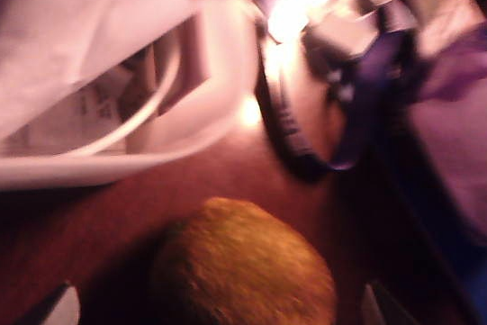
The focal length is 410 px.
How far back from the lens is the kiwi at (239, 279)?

0.129 meters

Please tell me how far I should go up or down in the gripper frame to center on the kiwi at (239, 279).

0.026 meters down

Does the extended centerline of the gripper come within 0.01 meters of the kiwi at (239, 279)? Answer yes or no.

no

